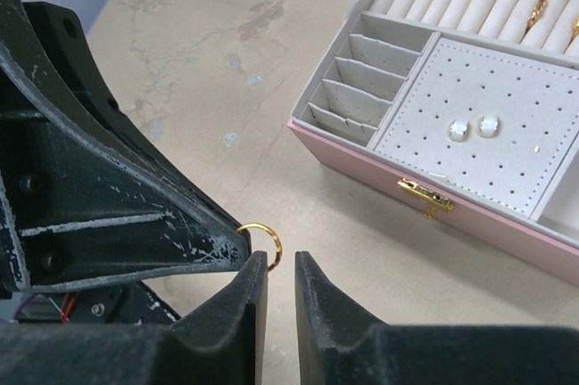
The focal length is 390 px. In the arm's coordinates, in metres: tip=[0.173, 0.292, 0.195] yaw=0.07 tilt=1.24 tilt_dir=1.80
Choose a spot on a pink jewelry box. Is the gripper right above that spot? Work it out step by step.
Pink jewelry box: at (543, 188)
Spot straight below the gripper: (378, 302)
Error right in the picture ≈ 0.111 m
Error up in the picture ≈ 0.051 m
Picture right, in the arm's axes = (cos(yaw), sin(yaw)) = (cos(0.07), sin(0.07)) = (0.998, 0.070)
Picture up, in the arm's axes = (-sin(yaw), cos(yaw)) = (-0.070, 0.998)
Move = error right × picture right + error up × picture up = 0.111 × (0.998, 0.070) + 0.051 × (-0.070, 0.998) = (0.107, 0.059) m
Goal = tip + move = (0.173, 0.292) + (0.107, 0.059) = (0.280, 0.351) m
Length of the move = √(0.107² + 0.059²) = 0.122 m
Lined up (within 0.02 m)? 0.122 ≥ 0.02, so no
